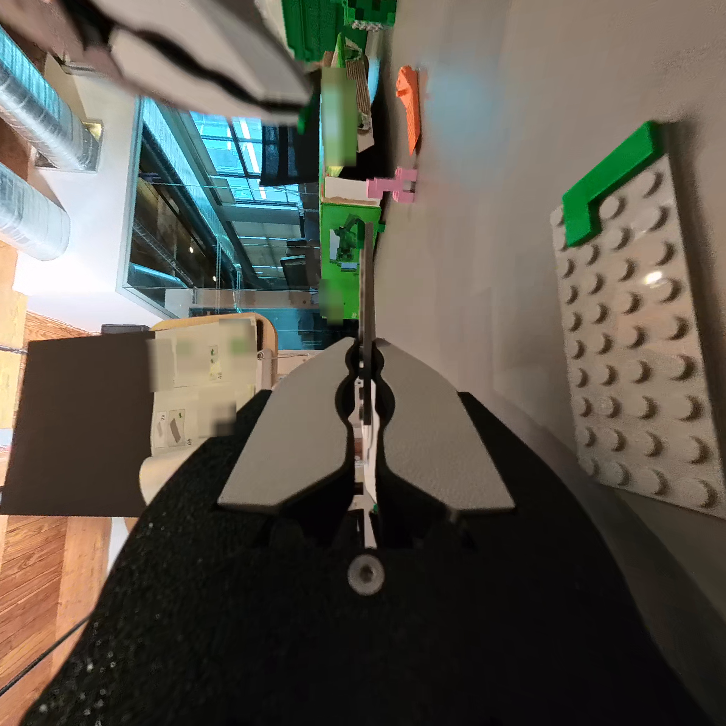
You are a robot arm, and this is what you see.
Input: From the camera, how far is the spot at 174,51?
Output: 14 cm
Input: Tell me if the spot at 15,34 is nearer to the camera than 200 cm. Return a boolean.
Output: false
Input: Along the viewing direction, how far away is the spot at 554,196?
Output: 10 cm
